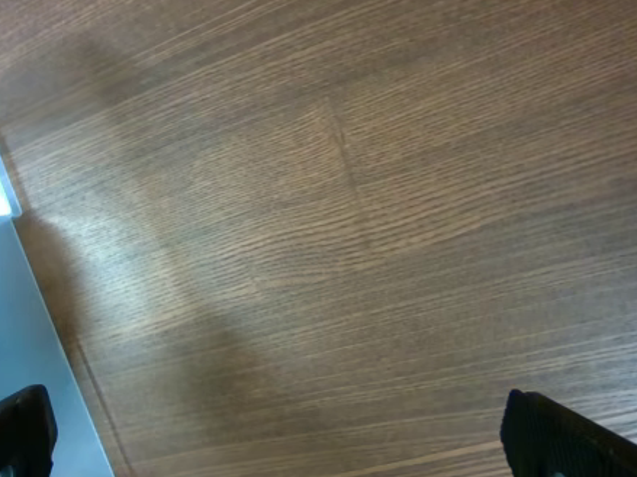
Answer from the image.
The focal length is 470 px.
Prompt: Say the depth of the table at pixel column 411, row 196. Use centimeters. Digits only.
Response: 27.4

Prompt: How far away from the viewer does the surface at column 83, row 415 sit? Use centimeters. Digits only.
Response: 31.9

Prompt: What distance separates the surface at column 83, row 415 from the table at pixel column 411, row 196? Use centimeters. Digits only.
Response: 26.7

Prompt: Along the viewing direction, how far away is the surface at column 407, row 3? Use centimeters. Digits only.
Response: 26.7

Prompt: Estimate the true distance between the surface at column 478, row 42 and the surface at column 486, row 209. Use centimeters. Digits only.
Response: 9.2

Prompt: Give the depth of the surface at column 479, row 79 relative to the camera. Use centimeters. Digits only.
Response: 26.4

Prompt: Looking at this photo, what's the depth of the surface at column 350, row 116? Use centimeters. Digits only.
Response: 27.7

